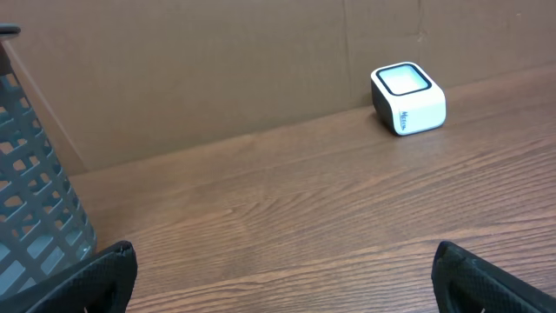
**Question:** What distance separates the grey basket at (47, 233) from the camera? A rough figure will do.
**Answer:** It's about 27 cm away.

**Question:** How far laterally do the gripper fingers have to travel to be aligned with the grey basket at (47, 233)? A rough figure will do.
**Answer:** From here, 23 cm left.

